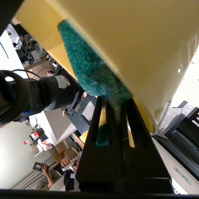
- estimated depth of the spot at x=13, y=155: 3.64 m.
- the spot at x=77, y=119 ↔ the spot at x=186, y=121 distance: 0.48 m.
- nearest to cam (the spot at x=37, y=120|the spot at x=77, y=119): The spot at x=77, y=119.
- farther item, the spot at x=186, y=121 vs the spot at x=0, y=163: The spot at x=0, y=163.
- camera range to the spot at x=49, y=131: 1.55 m.
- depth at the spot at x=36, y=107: 0.39 m.
